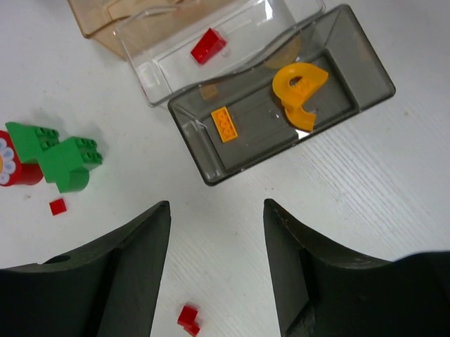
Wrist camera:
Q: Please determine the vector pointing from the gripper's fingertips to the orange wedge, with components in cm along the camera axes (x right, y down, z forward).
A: (7.2, -9.2, 10.7)
